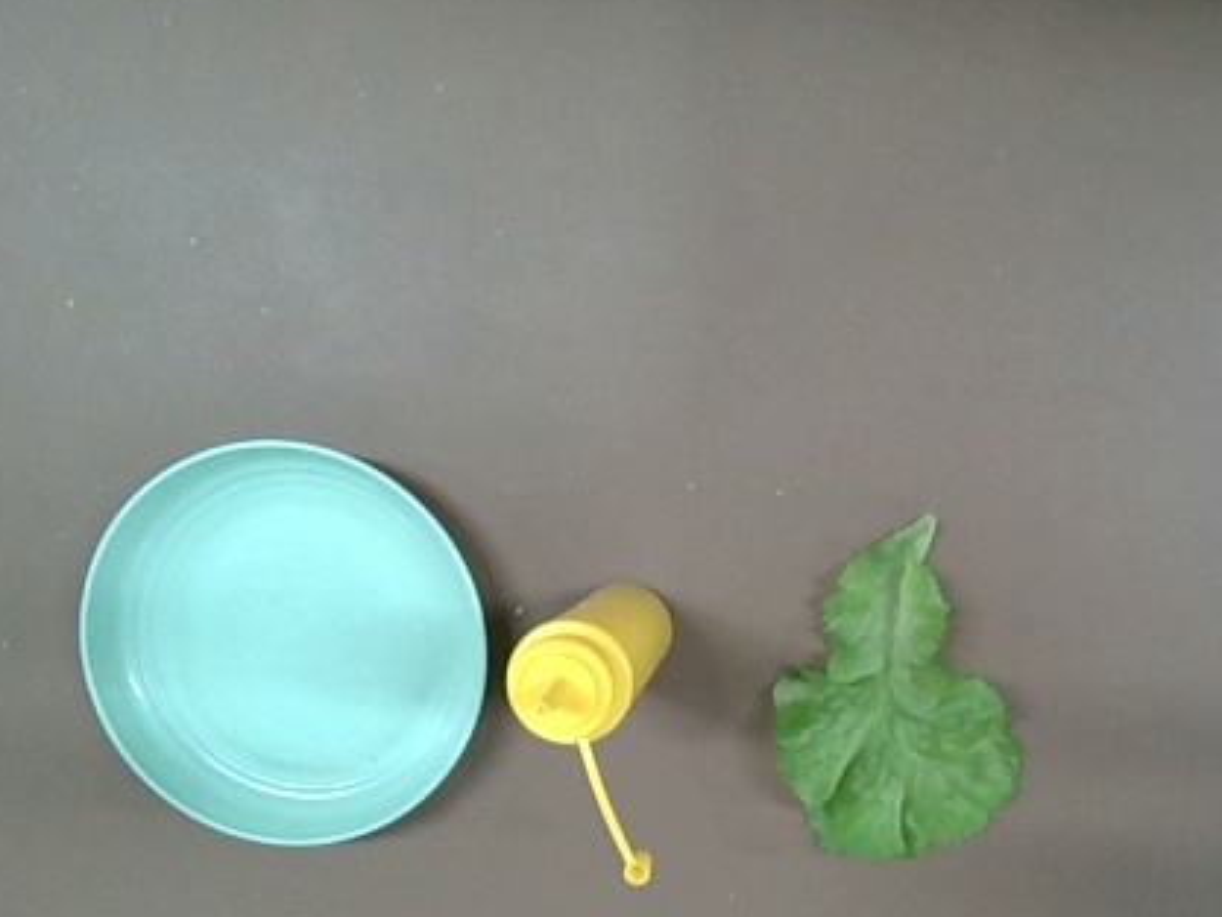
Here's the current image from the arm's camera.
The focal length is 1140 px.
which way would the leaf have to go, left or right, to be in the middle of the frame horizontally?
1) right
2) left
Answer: 2
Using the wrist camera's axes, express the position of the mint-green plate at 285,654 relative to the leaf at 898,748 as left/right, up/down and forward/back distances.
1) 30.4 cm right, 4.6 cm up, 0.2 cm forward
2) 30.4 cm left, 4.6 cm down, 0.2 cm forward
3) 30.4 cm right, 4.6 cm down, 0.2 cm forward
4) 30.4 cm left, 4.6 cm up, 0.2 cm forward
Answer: 4
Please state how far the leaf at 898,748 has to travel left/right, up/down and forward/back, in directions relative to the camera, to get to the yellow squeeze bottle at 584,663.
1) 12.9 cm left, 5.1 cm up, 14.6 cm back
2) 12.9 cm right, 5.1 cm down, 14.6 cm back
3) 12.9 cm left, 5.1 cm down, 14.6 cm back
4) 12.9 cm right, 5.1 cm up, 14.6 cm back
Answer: 1
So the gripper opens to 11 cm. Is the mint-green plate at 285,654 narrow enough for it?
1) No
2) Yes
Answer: 1
